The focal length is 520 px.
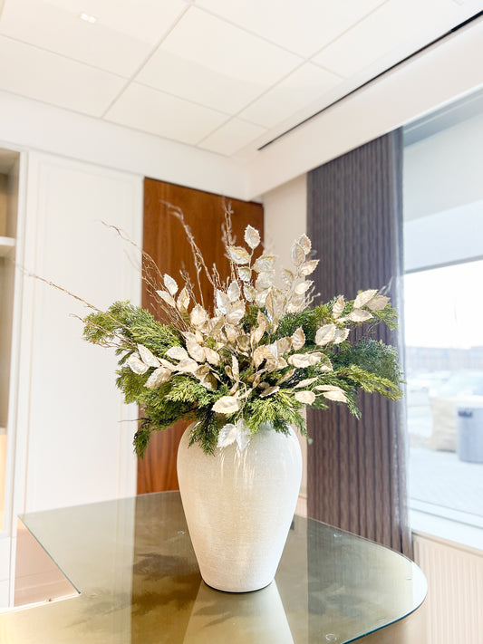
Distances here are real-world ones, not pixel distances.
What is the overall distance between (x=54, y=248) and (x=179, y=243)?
0.74 metres

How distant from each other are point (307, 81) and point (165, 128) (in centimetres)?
90

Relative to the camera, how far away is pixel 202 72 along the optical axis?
7.79 feet

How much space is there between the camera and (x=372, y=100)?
2.56 m

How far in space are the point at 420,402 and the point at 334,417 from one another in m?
0.48

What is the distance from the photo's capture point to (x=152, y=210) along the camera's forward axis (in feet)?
10.1

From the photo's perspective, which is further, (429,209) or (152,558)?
(429,209)

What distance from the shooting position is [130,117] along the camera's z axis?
283 centimetres

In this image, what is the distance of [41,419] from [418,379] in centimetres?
196

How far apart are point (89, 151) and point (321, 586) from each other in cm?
256

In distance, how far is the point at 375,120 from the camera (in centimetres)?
255

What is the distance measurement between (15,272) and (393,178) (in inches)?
76.4

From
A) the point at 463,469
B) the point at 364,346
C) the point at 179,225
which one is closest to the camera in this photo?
the point at 364,346

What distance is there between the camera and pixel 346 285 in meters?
2.69

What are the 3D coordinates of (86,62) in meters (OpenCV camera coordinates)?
(-0.69, -1.15, 2.32)

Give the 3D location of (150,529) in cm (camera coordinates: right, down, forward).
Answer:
(-24, 56, 140)

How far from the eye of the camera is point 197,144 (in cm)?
315

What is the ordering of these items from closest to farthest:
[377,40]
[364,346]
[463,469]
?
[364,346] → [377,40] → [463,469]

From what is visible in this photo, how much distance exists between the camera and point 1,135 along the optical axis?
2.62 meters

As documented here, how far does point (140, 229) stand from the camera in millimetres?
3033

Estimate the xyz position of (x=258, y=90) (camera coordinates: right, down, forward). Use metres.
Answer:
(0.08, -1.12, 2.52)

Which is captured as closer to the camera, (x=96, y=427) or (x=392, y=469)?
(x=392, y=469)

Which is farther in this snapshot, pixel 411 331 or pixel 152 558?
pixel 411 331
